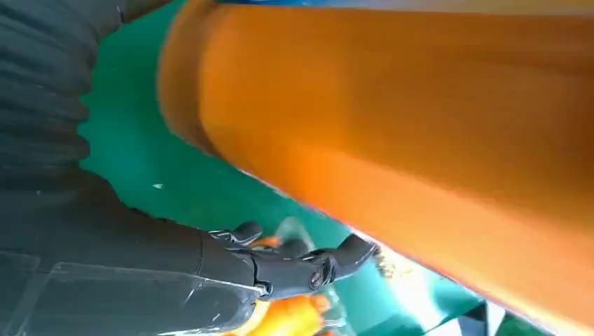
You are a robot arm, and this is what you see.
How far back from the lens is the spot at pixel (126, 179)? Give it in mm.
212 mm
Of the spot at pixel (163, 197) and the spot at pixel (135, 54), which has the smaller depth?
The spot at pixel (135, 54)
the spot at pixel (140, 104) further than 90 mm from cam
Yes
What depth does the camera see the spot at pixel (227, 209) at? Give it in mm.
262 mm
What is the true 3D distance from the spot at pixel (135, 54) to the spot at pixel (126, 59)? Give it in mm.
6 mm
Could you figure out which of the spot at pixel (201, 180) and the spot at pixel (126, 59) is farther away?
The spot at pixel (201, 180)
